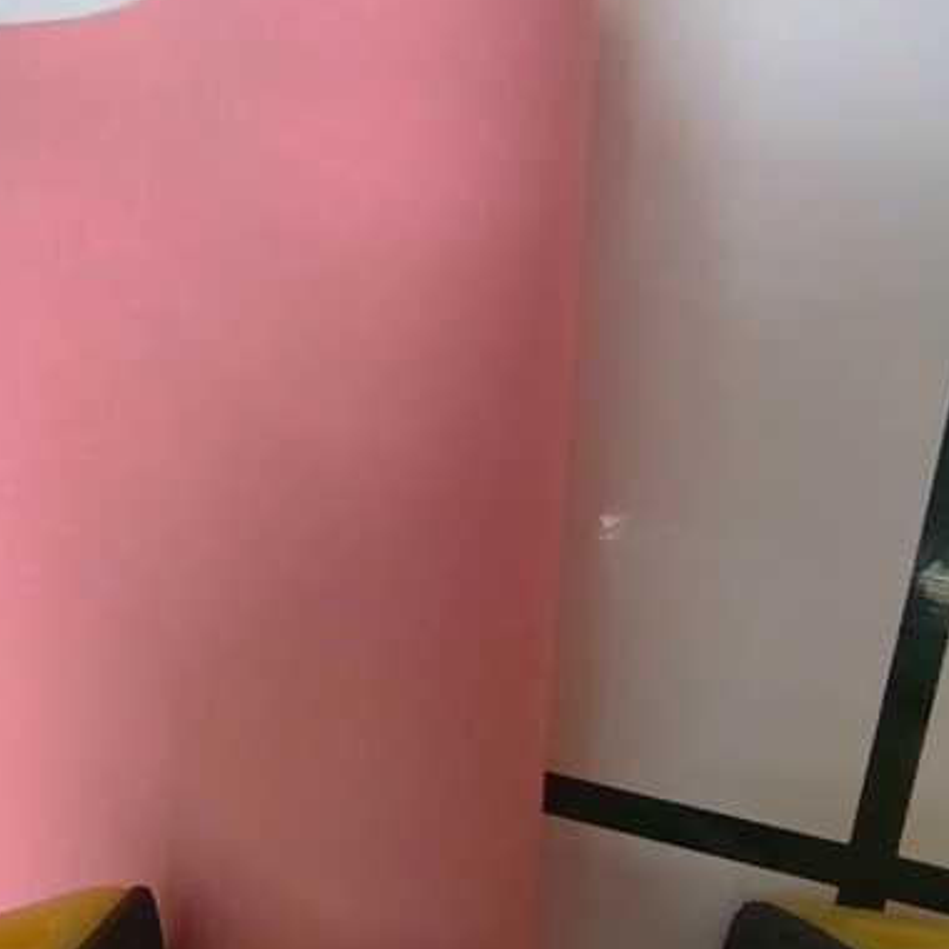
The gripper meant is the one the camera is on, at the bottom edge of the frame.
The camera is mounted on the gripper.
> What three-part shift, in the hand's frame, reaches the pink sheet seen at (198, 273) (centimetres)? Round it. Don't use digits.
left by two centimetres, up by six centimetres and forward by two centimetres
